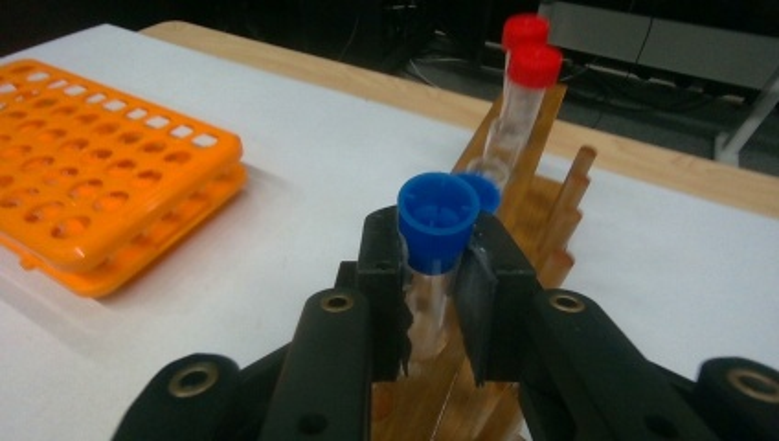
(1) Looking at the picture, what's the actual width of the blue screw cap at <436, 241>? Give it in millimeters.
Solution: 13 millimeters
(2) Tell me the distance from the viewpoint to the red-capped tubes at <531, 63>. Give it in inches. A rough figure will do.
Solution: 6 inches
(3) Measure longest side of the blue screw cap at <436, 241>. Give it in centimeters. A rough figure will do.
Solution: 2 centimeters
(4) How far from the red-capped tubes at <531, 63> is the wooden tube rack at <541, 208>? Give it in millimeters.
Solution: 129 millimeters
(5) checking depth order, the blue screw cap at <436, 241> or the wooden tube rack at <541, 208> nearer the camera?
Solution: the blue screw cap
